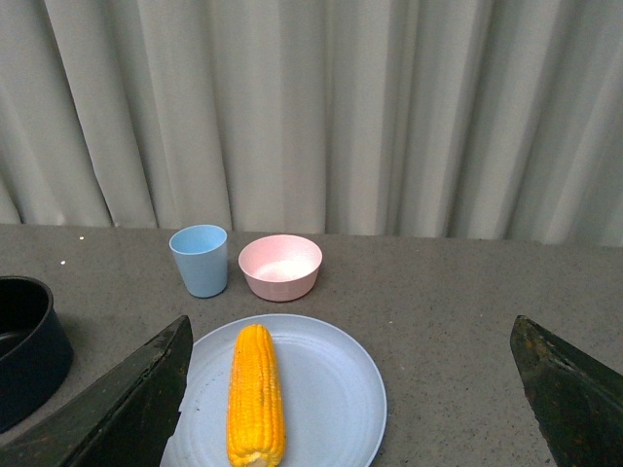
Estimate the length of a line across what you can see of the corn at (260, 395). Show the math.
Physical size ≈ 4.8 cm
Edges: (229, 395), (280, 395)
Size in the image = 280 − 229 = 51 px
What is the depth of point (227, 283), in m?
0.58
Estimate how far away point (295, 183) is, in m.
0.66
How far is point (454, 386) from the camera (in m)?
0.42
